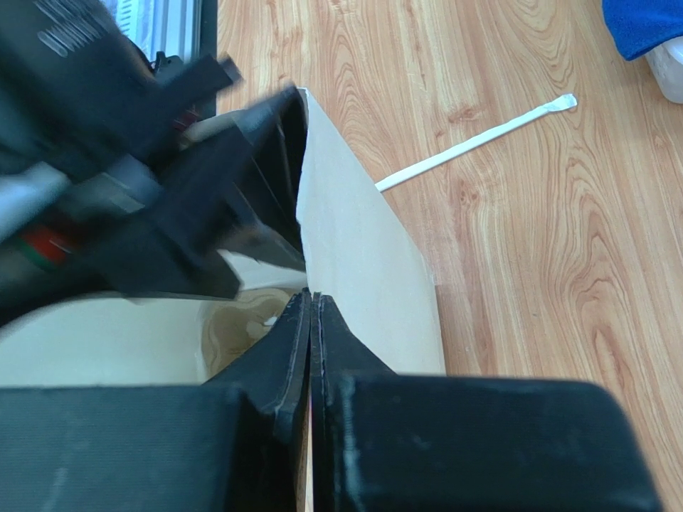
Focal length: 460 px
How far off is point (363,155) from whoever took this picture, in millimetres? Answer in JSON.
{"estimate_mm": 495}
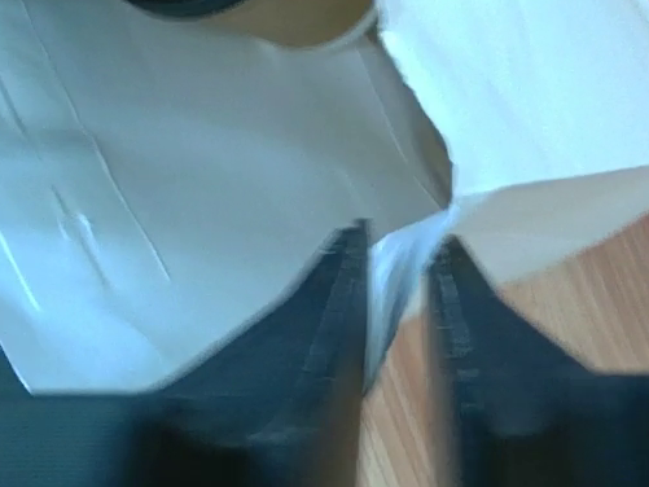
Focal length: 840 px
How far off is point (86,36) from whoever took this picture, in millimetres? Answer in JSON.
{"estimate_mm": 268}
